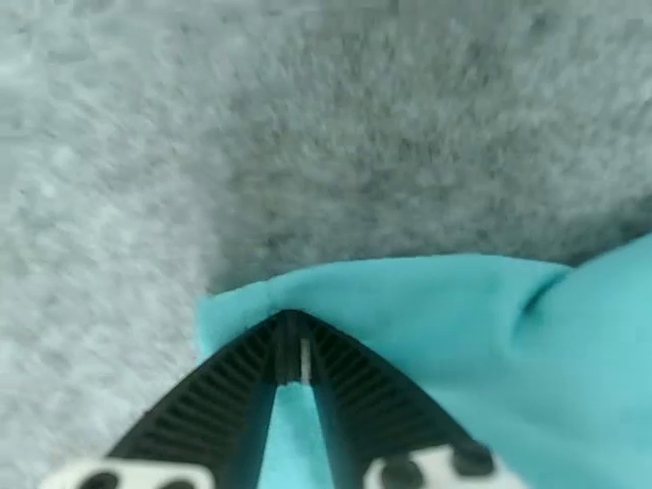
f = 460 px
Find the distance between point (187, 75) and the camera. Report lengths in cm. 10.7 cm
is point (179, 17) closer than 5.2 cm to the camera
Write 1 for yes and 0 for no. 0
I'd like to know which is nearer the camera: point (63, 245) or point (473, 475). point (473, 475)
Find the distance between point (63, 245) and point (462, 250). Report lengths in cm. 10.2 cm
